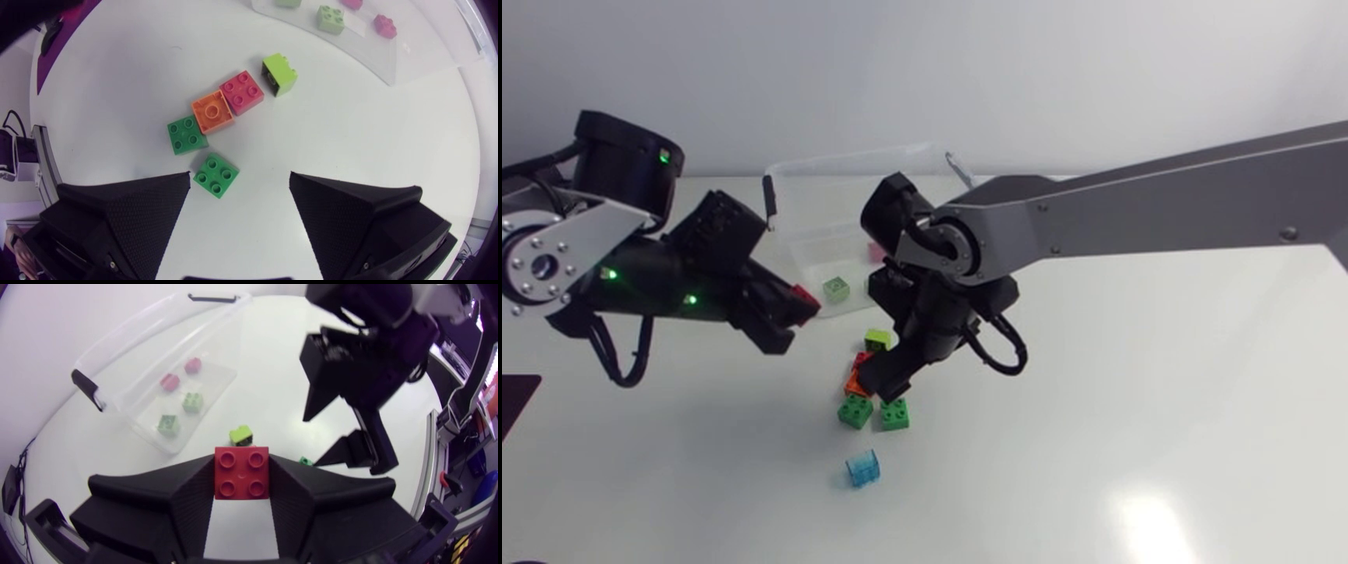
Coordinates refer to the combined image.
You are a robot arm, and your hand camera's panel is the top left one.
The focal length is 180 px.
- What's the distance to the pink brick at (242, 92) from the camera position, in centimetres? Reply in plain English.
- Measured from the camera, the pink brick at (242, 92) is 16.3 cm away.
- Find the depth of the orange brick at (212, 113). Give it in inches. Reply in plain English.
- In this image, the depth of the orange brick at (212, 113) is roughly 6.5 in.
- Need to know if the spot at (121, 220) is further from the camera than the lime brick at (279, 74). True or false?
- false
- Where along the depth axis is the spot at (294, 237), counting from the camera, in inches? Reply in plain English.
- Along the camera's viewing axis, the spot at (294, 237) is 6.3 in out.
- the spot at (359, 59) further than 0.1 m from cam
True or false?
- true
